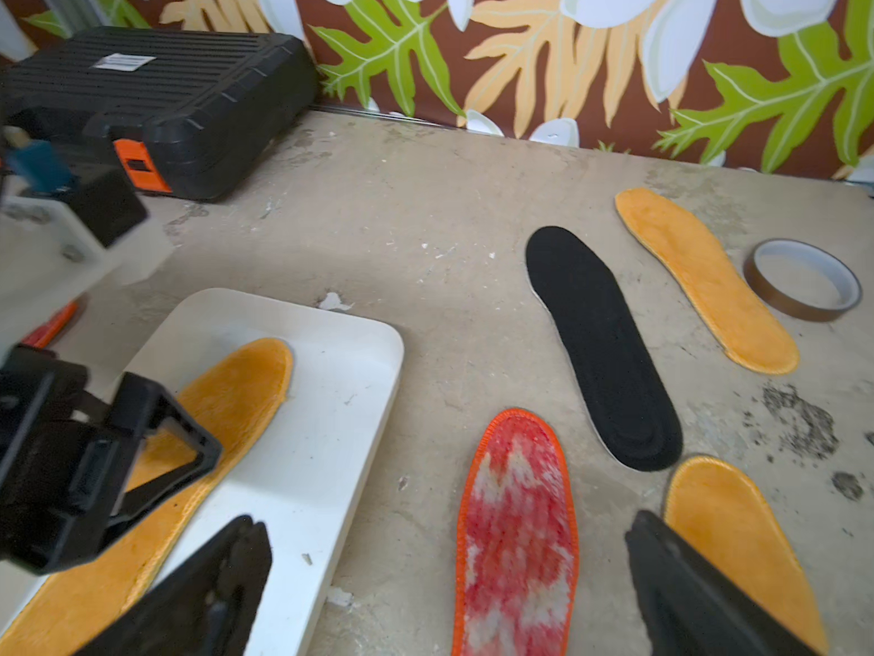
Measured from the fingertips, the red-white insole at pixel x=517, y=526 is 16 cm away.
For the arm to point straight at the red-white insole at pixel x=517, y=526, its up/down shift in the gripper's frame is 12 cm down.
